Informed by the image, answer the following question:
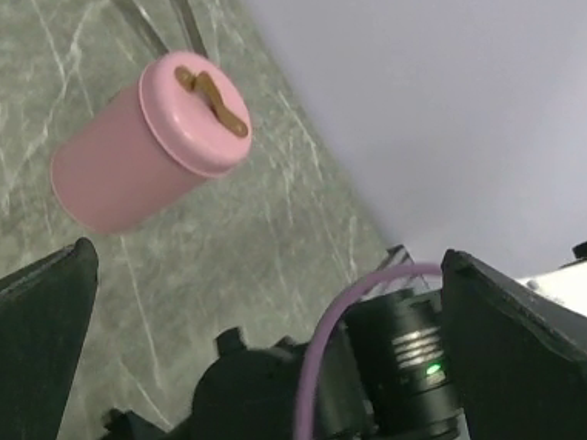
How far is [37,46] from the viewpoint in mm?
586

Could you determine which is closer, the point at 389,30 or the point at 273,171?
the point at 273,171

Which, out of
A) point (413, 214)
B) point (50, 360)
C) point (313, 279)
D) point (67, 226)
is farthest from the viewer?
point (413, 214)

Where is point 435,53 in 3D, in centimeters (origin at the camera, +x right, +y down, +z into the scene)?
(20.9, -24.6, 87.7)

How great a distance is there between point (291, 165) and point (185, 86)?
394 mm

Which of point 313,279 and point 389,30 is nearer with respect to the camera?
point 313,279

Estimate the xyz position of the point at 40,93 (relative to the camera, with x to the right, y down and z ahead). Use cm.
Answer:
(-24.2, -12.2, 56.9)

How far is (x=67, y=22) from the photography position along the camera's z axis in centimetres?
62.9

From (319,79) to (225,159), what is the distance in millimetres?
530

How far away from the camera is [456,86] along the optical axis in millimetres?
882

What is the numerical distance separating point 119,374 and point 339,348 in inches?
10.86

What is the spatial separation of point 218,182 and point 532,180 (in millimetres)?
472

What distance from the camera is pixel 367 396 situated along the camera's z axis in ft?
1.096

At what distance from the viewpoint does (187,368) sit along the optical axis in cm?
58.3

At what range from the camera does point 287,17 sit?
0.956 m

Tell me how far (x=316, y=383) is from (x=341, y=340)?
0.060 m

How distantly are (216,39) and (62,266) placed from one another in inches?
29.64

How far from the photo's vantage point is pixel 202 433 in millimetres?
275

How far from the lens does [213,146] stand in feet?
1.547

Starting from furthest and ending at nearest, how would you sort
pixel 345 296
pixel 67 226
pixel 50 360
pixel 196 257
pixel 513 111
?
pixel 513 111, pixel 196 257, pixel 67 226, pixel 345 296, pixel 50 360

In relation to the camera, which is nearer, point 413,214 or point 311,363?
point 311,363

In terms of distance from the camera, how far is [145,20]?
0.729 metres

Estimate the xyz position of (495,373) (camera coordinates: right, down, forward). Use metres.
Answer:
(0.037, 0.028, 0.112)
